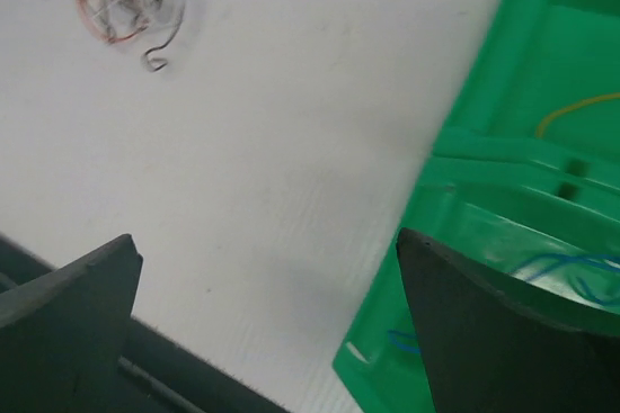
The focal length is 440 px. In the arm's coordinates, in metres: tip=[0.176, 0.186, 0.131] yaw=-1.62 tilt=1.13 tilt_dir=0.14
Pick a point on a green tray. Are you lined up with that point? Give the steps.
Green tray: at (494, 218)
Spot straight below the gripper: (345, 257)
Error right in the picture ≈ 0.081 m
Error up in the picture ≈ 0.018 m
Picture right, in the arm's axes = (cos(yaw), sin(yaw)) = (cos(-1.62), sin(-1.62)) = (-0.049, -0.999)
Picture up, in the arm's axes = (-sin(yaw), cos(yaw)) = (0.999, -0.049)
Move = error right · picture right + error up · picture up = 0.081 · (-0.049, -0.999) + 0.018 · (0.999, -0.049) = (0.014, -0.082) m
New position = tip + move = (0.176, 0.186) + (0.014, -0.082) = (0.190, 0.104) m
Length of the move = √(0.014² + (-0.082)²) = 0.083 m
Lined up (within 0.02 m)? 0.083 ≥ 0.02, so no
